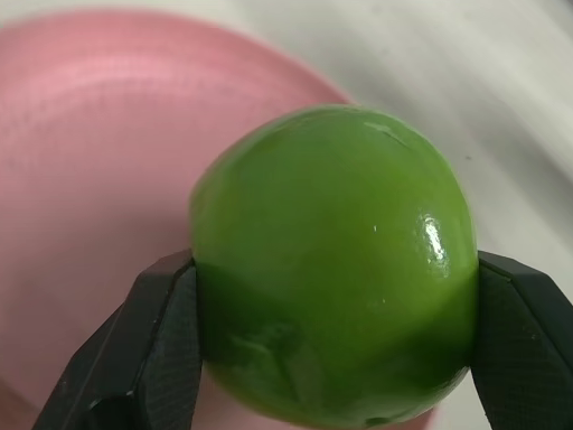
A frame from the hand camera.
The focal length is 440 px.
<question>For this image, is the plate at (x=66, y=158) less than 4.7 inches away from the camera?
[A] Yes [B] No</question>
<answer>B</answer>
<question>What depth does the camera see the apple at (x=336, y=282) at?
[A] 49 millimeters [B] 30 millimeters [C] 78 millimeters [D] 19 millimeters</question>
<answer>C</answer>
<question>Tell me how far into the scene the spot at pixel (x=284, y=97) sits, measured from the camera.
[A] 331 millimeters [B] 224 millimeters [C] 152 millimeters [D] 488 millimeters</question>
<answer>B</answer>
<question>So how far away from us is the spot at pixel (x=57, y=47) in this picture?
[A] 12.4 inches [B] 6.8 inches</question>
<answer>B</answer>
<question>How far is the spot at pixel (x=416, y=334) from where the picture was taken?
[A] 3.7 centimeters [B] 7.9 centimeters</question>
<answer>B</answer>
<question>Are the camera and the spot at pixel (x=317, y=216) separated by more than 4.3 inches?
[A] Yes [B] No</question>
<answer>B</answer>
